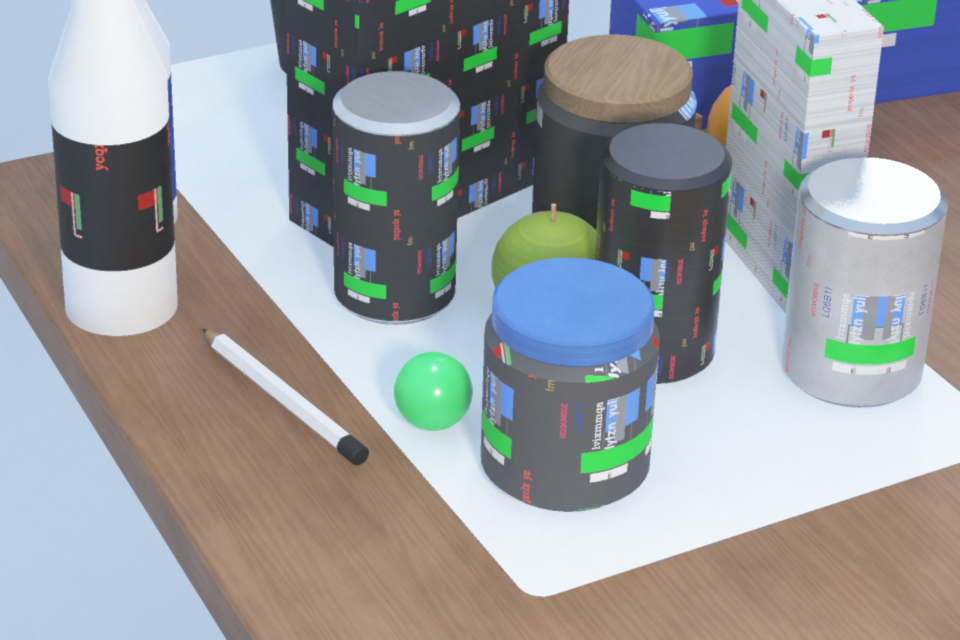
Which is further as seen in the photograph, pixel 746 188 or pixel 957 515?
pixel 746 188

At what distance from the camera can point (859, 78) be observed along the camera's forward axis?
130.4 centimetres

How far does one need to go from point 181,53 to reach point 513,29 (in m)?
2.023

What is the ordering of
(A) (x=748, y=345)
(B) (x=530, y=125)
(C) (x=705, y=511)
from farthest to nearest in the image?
(B) (x=530, y=125), (A) (x=748, y=345), (C) (x=705, y=511)

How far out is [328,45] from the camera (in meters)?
1.350

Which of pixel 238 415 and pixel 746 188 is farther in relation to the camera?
pixel 746 188

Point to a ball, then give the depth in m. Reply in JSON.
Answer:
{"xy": [433, 391], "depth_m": 1.244}

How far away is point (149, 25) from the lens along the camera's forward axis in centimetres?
136.6

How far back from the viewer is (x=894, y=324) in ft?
4.155

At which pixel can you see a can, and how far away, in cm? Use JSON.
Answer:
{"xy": [395, 196], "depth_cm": 130.4}

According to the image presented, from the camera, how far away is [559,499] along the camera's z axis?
47.43 inches

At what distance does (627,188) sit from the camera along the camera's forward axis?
4.103 feet

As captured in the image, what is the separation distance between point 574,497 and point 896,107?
0.482 metres

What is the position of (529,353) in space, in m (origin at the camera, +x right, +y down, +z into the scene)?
(0.023, 0.016, 1.171)

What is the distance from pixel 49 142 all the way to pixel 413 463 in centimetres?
200.7

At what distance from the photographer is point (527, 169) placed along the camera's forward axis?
1.471 metres

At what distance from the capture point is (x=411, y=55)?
1361mm

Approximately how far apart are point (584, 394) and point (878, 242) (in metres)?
0.177

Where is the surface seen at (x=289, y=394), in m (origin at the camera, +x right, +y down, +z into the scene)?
(-0.096, 0.038, 1.276)
